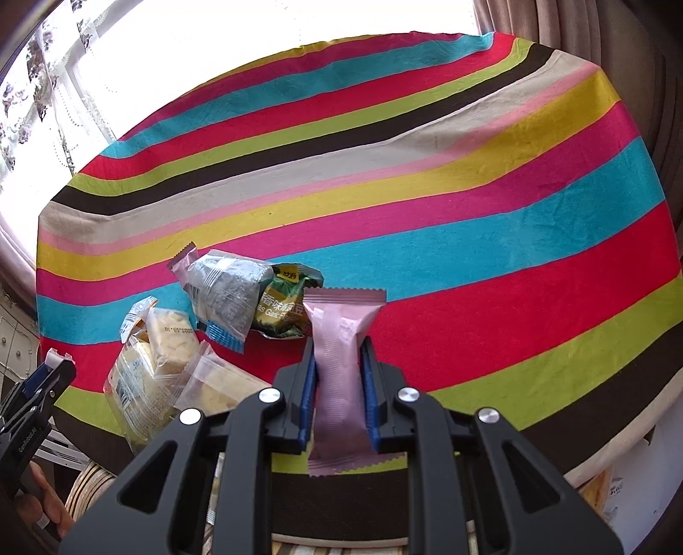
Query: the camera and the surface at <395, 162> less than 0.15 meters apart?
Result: No
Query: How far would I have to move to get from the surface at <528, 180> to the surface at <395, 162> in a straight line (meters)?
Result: 0.155 meters
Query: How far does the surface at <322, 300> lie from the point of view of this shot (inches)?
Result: 4.8 inches
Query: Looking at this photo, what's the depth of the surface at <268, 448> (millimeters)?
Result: 65 millimeters
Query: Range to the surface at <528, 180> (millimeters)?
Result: 203 millimeters
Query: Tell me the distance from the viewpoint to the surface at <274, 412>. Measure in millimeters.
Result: 74 millimeters
